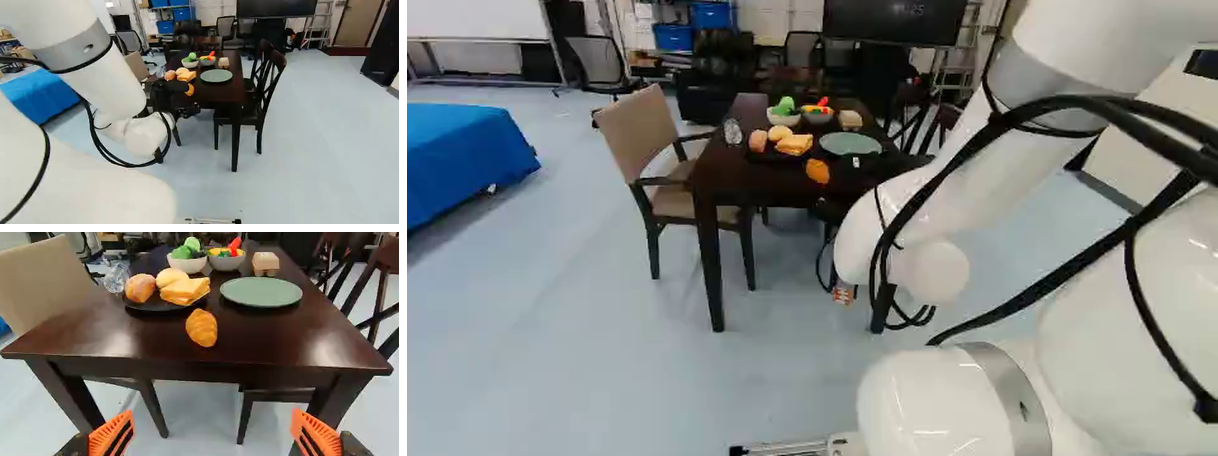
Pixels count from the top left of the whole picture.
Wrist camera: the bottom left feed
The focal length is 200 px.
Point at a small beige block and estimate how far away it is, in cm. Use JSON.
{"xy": [265, 262], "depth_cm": 75.5}
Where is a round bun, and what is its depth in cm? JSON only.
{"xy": [140, 287], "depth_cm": 57.1}
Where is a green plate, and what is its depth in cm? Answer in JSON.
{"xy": [262, 293], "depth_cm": 63.0}
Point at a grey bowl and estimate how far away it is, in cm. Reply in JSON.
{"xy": [226, 262], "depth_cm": 79.4}
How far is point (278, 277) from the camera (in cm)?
78.1
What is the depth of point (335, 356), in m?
0.387
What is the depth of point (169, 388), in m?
1.296
